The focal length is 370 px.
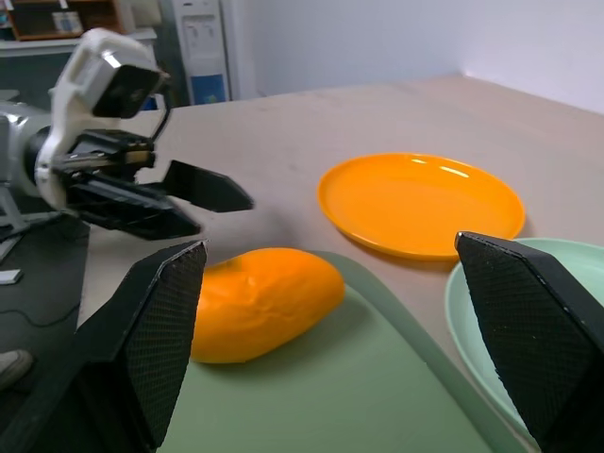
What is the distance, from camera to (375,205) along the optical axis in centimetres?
37.1

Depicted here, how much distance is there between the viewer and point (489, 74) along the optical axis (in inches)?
30.28

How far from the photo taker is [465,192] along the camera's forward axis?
0.38m

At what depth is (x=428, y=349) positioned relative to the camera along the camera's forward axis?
0.748ft

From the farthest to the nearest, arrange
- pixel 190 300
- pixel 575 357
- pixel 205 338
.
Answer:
pixel 205 338
pixel 190 300
pixel 575 357

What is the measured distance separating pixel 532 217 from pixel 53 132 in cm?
39.4

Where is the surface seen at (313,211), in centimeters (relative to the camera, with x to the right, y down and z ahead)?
(1.6, -1.3, 36.5)

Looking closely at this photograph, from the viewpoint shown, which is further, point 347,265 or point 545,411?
point 347,265

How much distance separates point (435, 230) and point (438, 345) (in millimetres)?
128

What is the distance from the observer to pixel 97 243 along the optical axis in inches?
13.02

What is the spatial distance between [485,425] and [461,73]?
2.700ft

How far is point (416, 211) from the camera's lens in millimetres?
360

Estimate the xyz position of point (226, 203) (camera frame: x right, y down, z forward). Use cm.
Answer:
(-5.3, -1.7, 28.0)

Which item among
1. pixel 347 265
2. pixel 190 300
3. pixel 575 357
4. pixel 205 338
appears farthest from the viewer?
pixel 347 265

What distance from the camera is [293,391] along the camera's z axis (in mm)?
205

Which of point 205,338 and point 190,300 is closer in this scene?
point 190,300

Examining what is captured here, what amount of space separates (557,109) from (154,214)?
687mm

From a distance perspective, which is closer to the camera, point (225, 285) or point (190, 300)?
point (190, 300)

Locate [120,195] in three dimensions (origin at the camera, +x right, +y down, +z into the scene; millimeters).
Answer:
(-100, -17, 210)

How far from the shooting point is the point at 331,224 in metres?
0.35

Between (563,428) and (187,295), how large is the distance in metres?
0.08

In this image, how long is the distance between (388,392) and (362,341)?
1.40 inches

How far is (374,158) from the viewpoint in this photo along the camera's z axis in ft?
1.42
